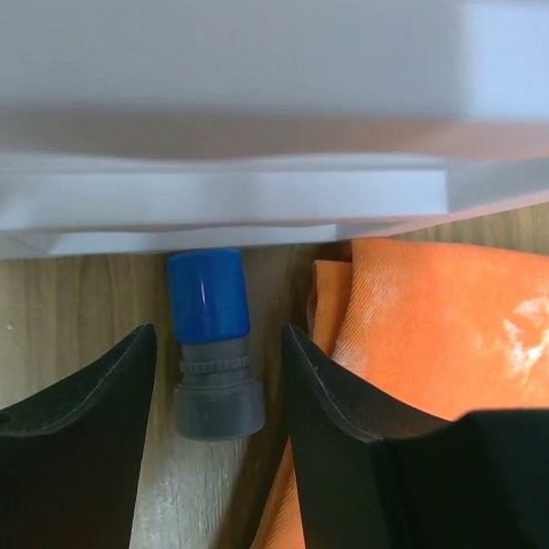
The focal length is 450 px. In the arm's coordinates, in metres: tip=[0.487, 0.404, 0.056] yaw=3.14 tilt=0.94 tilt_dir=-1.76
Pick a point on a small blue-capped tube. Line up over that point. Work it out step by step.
Small blue-capped tube: pixel (217, 395)
Going straight down, the gripper lands at: (216, 336)
Offset right in the image ≈ 0.000 m
Offset up in the image ≈ -0.019 m
Image right, in the arm's axes = (cos(yaw), sin(yaw)) = (cos(3.14), sin(3.14)) = (-1.000, 0.002)
Image up, in the arm's axes = (-sin(yaw), cos(yaw)) = (-0.002, -1.000)
Move = offset right × image right + offset up × image up = 0.000 × (-1.000, 0.002) + (-0.019) × (-0.002, -1.000) = (0.000, 0.019) m
New position = tip + move = (0.487, 0.404) + (0.000, 0.019) = (0.487, 0.423) m
Length of the move = √(0.000² + 0.019²) = 0.019 m
Already lined up (within 0.02 m)? 0.019 < 0.02, so yes
